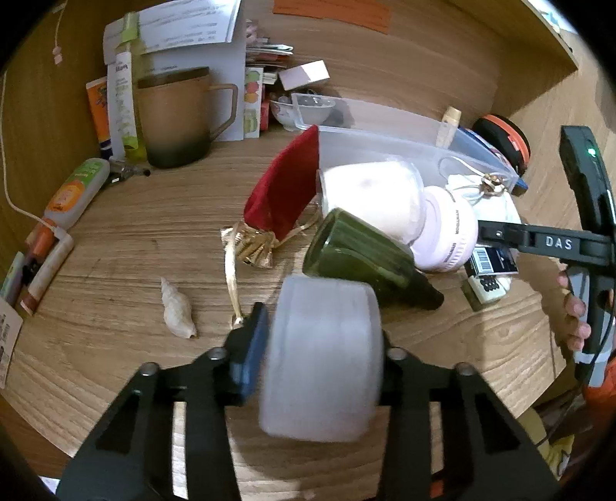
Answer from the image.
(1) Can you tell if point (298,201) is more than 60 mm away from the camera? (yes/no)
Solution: Yes.
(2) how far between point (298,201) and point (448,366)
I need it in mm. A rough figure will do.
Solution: About 148 mm apart.
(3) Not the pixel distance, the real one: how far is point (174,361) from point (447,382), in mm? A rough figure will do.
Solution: I'd say 127 mm.
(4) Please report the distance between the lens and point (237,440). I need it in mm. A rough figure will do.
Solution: Maybe 79 mm.
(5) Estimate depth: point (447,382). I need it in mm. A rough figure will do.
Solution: Maybe 61 mm.
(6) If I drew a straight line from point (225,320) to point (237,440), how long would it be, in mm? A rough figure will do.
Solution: roughly 68 mm
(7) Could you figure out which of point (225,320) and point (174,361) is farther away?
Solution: The farther one is point (225,320).
